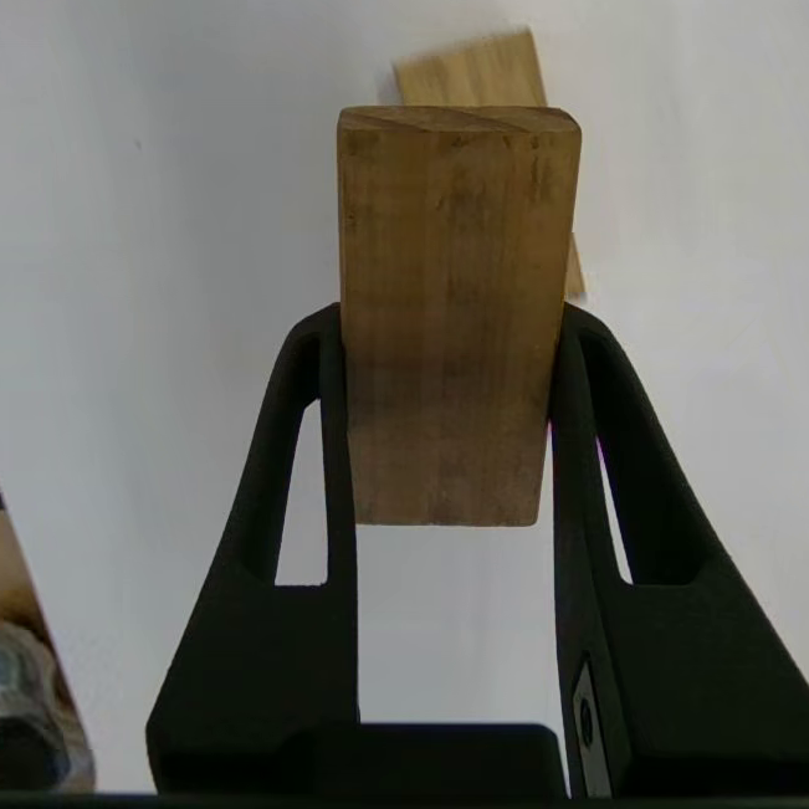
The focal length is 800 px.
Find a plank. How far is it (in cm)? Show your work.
Location: (457, 177)
Opposite edges: (342, 316), (559, 316)
Span in pixels = 559 − 342 = 217 px
True span ≈ 3.2 cm
Depth = focal length × true span ÷ span in pixels = 800 × 3.2 ÷ 217 = 11.8 cm
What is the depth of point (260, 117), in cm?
22.9
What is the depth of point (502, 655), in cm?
27.5
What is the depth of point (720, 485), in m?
0.257
